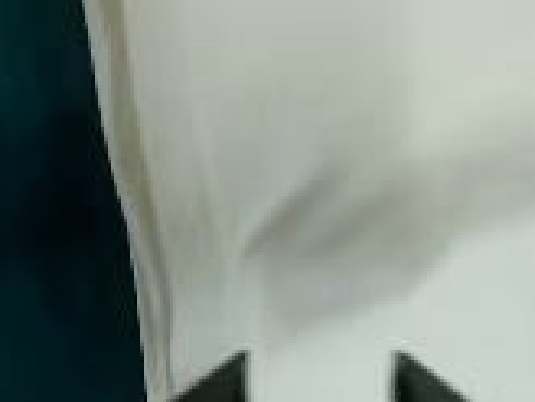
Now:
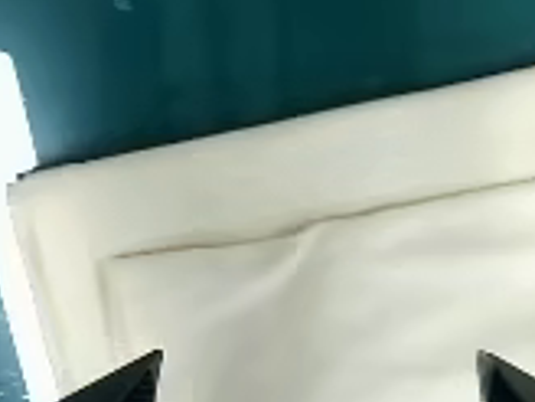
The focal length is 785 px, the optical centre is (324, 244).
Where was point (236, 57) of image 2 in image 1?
out of view
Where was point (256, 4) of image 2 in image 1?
out of view
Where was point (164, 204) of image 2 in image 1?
[325, 36]
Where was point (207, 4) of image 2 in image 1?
out of view
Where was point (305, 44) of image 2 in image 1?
out of view
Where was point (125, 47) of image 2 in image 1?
out of view
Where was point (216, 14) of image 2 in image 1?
out of view
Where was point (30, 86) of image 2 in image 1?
out of view
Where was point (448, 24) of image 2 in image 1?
out of view
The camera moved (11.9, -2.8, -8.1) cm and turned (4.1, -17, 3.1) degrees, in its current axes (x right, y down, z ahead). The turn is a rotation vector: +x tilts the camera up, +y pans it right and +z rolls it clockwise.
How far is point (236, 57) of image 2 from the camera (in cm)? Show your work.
Same point in image 1: out of view, so can't triangulate
Depth by eye ≈ 28.5 cm
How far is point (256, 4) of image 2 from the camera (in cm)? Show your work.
Same point in image 1: out of view, so can't triangulate
Depth by eye ≈ 28.2 cm
